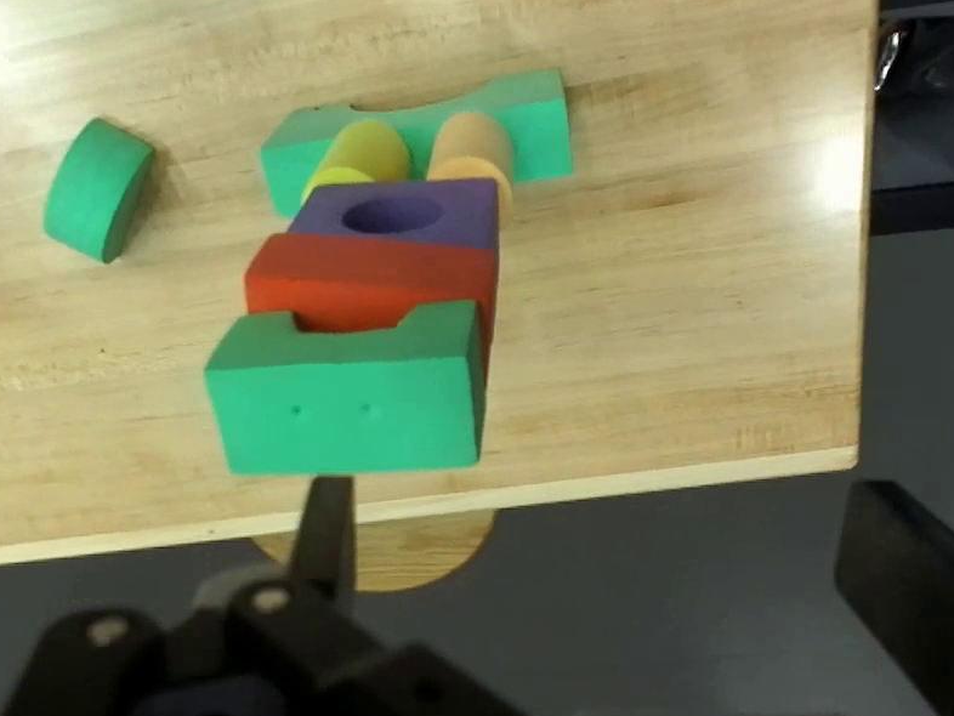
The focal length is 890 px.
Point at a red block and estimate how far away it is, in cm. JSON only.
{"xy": [352, 282], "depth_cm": 27.1}
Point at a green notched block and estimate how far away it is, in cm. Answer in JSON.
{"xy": [352, 403], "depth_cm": 24.9}
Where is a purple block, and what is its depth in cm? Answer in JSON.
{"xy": [438, 211], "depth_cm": 33.9}
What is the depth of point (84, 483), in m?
0.664
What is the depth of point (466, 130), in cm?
40.3
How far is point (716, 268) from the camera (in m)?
0.539
